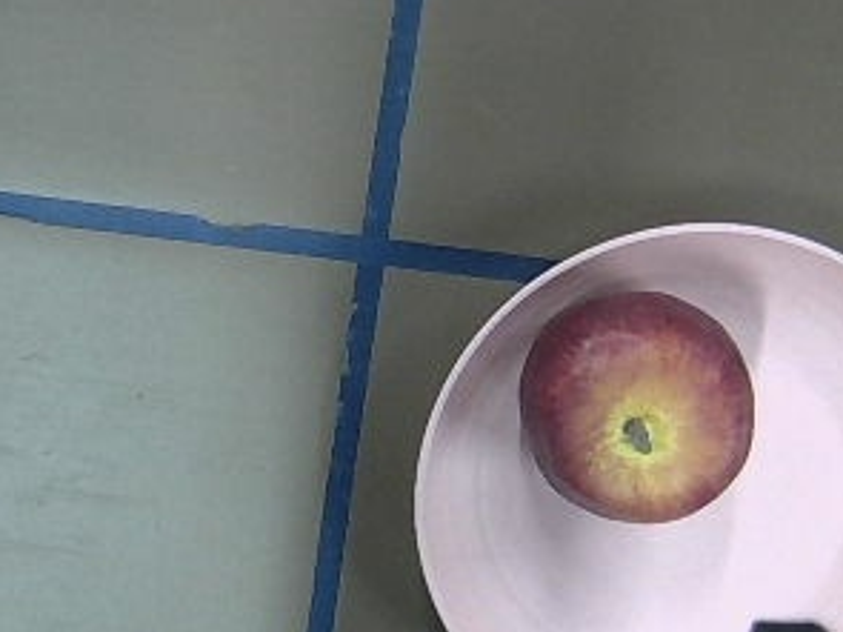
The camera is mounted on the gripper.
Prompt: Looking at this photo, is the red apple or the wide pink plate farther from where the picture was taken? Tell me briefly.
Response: Farther: the wide pink plate

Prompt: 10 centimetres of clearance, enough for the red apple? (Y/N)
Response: Y.

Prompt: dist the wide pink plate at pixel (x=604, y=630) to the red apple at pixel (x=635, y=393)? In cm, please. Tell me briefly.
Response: Roughly 12.3 centimetres.

